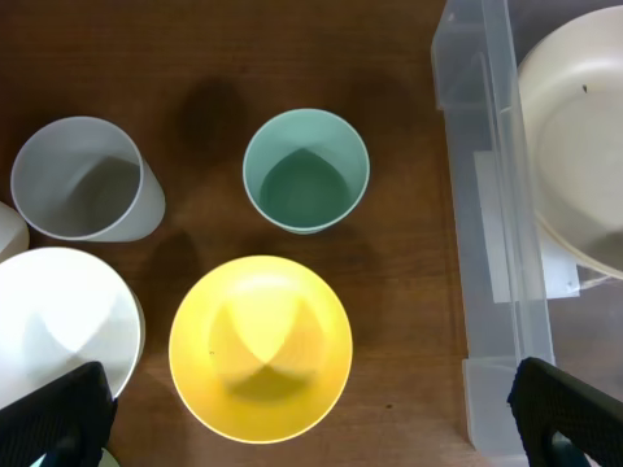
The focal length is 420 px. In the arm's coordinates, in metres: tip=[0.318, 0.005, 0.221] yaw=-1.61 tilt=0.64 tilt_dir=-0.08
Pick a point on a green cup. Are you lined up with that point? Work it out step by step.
Green cup: at (305, 161)
Going straight down, the gripper lands at: (304, 333)
Error right in the image ≈ -0.001 m
Error up in the image ≈ 0.132 m
Image right, in the arm's axes = (cos(yaw), sin(yaw)) = (cos(-1.61), sin(-1.61)) = (-0.039, -0.999)
Image up, in the arm's axes = (-sin(yaw), cos(yaw)) = (0.999, -0.039)
Move = error right × image right + error up × image up = -0.001 × (-0.039, -0.999) + 0.132 × (0.999, -0.039) = (0.132, -0.004) m
Target = tip + move = (0.318, 0.005) + (0.132, -0.004) = (0.450, 0.001) m
Distance to move = √(0.132² + (-0.004)²) = 0.132 m
Lined up (within 0.02 m)? 0.132 ≥ 0.02, so no
